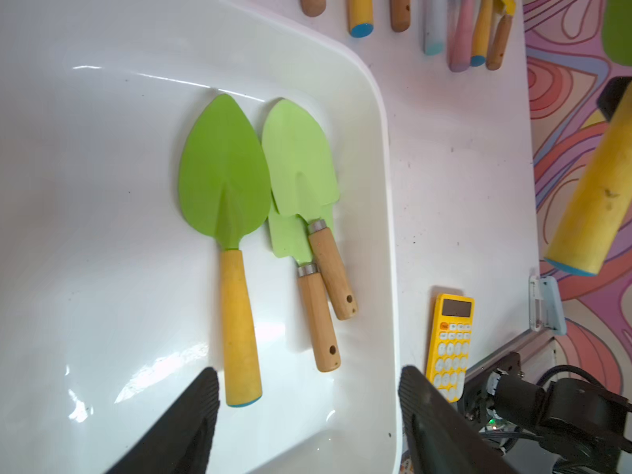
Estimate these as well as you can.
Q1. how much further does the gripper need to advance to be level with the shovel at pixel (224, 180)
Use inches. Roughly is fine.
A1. Approximately 6 in.

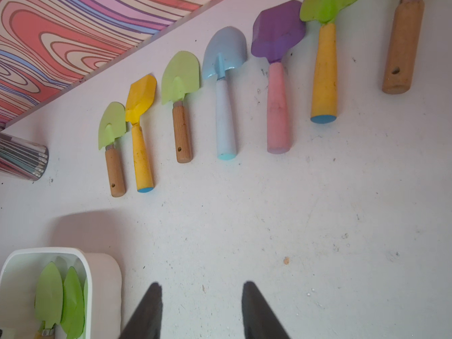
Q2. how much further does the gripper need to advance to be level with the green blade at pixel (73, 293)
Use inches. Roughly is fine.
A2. Approximately 7 in.

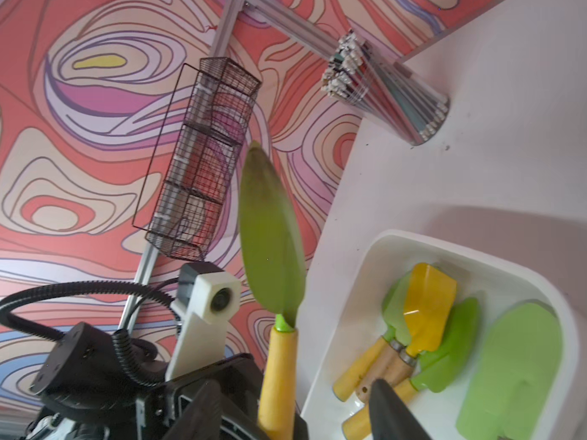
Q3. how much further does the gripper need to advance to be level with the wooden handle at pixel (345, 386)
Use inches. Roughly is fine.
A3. Approximately 8 in.

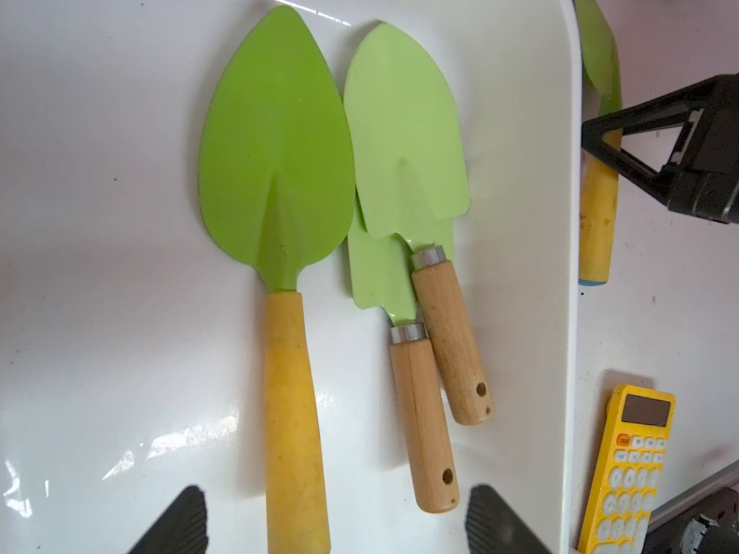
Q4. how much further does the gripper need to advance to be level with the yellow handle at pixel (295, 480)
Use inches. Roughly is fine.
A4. Approximately 2 in.

